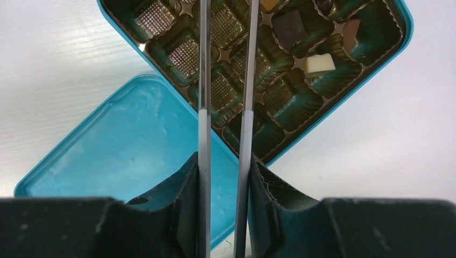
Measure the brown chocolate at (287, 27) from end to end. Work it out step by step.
Physical size ≈ 2.5 cm
Edges: (283, 15), (294, 43)
Apparent size = √((294 − 283)² + (43 − 15)²) = 30 px
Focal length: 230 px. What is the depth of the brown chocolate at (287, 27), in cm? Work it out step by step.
Depth = focal length × physical size / apparent size = 230 × 2.5 / 30 = 19.2 cm
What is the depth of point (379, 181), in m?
0.278
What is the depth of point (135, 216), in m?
0.043
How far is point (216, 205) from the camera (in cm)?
25.3
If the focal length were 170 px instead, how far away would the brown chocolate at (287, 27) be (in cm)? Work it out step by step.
Depth = focal length × physical size / apparent size = 170 × 2.5 / 30 = 14.2 cm
